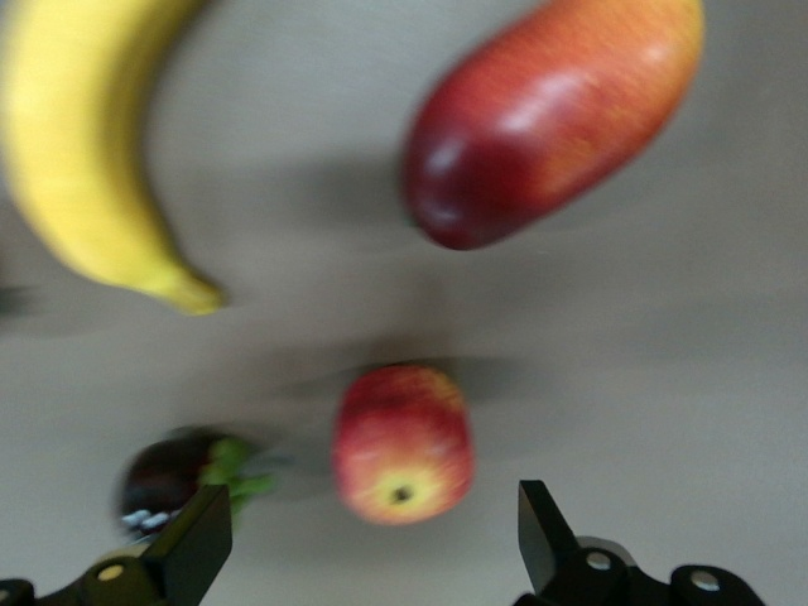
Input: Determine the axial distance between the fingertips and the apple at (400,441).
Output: 5 cm
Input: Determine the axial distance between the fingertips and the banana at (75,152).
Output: 3 cm
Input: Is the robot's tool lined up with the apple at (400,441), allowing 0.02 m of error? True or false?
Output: true
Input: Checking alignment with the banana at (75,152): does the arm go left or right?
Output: left
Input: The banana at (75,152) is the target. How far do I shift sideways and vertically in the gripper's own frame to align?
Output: 11 cm to the left, 12 cm up
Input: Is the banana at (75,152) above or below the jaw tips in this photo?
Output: above
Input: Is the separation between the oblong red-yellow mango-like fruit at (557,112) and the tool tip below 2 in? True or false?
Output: false
